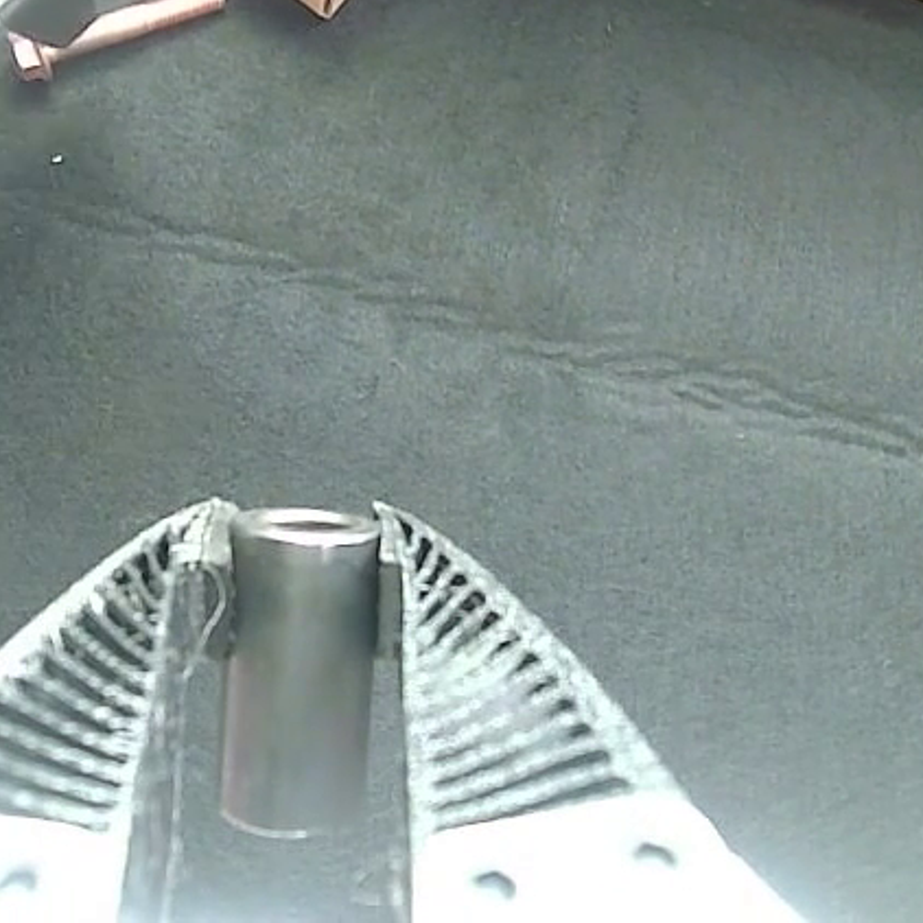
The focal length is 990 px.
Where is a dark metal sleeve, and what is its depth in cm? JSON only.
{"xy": [296, 690], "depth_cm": 13.1}
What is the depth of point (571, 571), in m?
0.336
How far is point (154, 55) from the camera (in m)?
0.358
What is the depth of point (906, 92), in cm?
40.6
